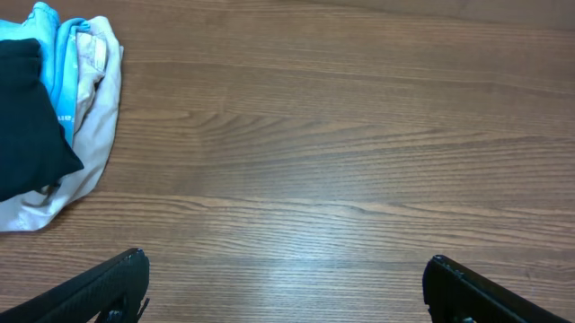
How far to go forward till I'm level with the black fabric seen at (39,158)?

About 15.7 cm.

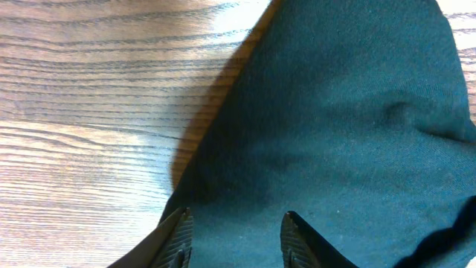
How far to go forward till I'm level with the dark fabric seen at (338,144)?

About 6.6 cm.

